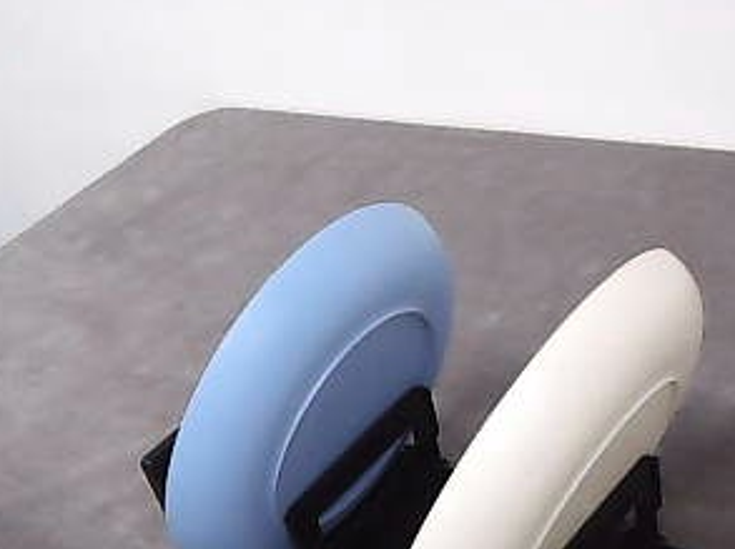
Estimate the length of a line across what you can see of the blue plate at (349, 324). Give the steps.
True size ~ 18.5 cm
Opposite edges: (176, 543), (432, 231)
Size in pixels = sqrt((432 - 176)**2 + (543 - 231)**2) = 404 px
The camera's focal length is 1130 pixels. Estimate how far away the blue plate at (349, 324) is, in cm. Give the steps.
Depth = focal length * true size / size in pixels = 1130 * 18.5 / 404 = 51.7 cm
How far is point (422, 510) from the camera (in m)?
0.588
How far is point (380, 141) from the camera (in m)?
0.970
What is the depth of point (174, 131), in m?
1.126
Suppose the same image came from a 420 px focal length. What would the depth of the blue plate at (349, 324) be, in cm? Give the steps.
Depth = focal length * true size / size in pixels = 420 * 18.5 / 404 = 19.2 cm
